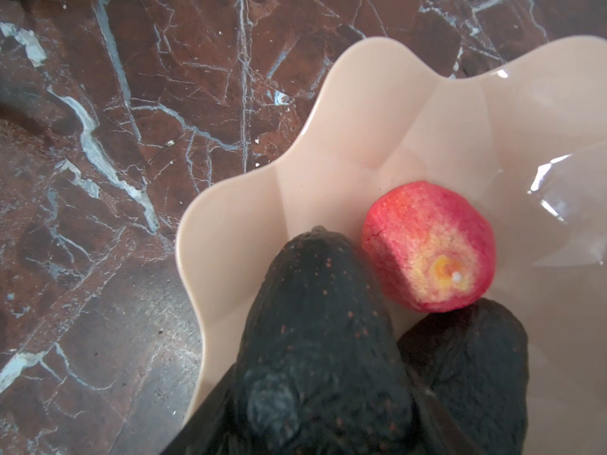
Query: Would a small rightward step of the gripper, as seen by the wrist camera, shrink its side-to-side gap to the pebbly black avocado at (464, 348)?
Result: Yes.
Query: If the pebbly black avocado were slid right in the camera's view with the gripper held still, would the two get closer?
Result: No.
